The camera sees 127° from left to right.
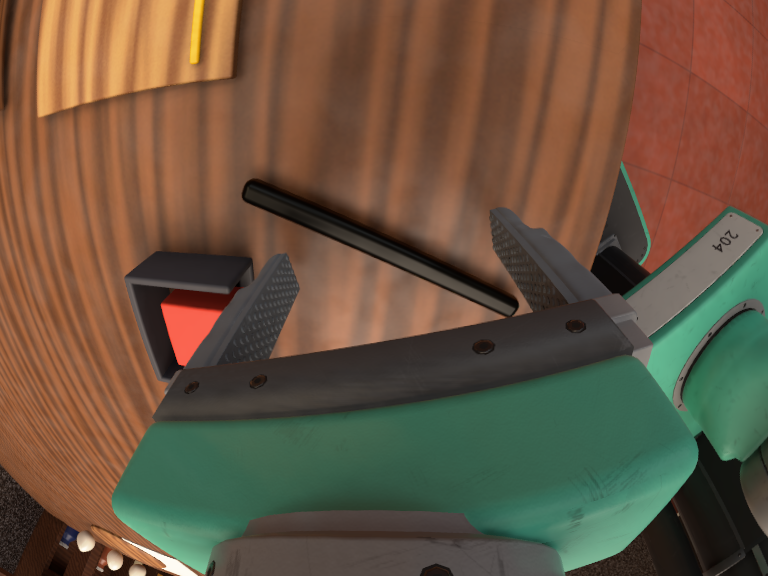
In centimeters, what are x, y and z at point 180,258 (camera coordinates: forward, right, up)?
(19.4, -12.9, 1.9)

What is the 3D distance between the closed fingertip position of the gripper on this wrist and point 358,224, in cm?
2.2

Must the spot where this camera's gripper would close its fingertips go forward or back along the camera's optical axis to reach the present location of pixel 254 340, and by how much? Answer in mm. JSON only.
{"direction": "back", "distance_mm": 51}

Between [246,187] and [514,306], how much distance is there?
0.17 metres

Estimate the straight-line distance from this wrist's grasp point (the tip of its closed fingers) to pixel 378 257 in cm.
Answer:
0.9

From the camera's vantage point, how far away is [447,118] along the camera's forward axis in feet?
0.54

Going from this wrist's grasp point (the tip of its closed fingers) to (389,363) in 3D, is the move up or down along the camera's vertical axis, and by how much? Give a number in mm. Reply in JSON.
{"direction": "down", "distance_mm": 36}

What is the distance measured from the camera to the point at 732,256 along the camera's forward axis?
0.22 metres

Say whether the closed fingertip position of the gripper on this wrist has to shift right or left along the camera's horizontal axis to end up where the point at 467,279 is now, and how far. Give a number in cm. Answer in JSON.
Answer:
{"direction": "right", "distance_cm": 4.5}

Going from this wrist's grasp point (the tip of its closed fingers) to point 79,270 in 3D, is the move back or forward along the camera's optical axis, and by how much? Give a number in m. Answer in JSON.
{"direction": "forward", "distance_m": 0.025}

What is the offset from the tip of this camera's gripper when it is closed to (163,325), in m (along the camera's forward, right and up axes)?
(0.025, -0.159, -0.047)

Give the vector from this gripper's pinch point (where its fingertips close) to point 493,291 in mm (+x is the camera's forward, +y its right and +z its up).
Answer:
(17, 63, -22)

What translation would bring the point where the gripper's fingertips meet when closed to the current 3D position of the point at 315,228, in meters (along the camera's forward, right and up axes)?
(-0.003, -0.040, 0.012)

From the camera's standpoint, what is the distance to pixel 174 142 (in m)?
0.17

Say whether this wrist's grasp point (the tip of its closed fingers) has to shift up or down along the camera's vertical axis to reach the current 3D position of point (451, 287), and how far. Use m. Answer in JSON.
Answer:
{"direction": "down", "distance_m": 0.020}

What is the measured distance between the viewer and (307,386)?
0.228 feet

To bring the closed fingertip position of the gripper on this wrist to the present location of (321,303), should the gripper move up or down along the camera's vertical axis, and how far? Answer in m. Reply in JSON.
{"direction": "down", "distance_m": 0.030}

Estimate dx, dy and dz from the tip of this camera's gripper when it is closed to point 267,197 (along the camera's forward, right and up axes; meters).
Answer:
(-0.012, -0.065, 0.028)
